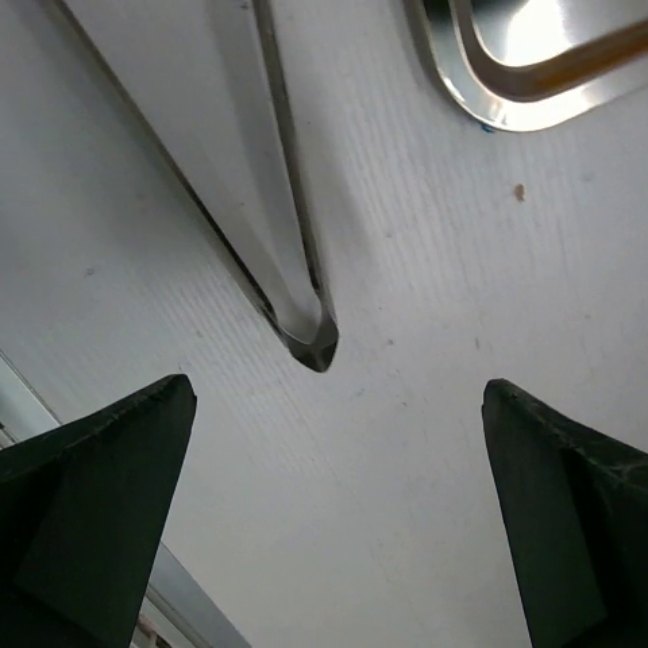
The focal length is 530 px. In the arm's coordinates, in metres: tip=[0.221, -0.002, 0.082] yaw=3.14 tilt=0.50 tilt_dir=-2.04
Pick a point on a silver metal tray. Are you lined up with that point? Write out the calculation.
Silver metal tray: pixel (524, 64)
Going straight down, the gripper lands at: (300, 296)
Error right in the image ≈ 0.083 m
Error up in the image ≈ 0.084 m
Image right, in the arm's axes = (cos(yaw), sin(yaw)) = (cos(3.14), sin(3.14)) = (-1.000, 0.002)
Image up, in the arm's axes = (-sin(yaw), cos(yaw)) = (-0.002, -1.000)
Move = error right × image right + error up × image up = 0.083 × (-1.000, 0.002) + 0.084 × (-0.002, -1.000) = (-0.083, -0.084) m
Goal = tip + move = (0.221, -0.002) + (-0.083, -0.084) = (0.138, -0.086) m
Length of the move = √((-0.083)² + (-0.084)²) = 0.118 m
Lined up (within 0.02 m)? 0.118 ≥ 0.02, so no
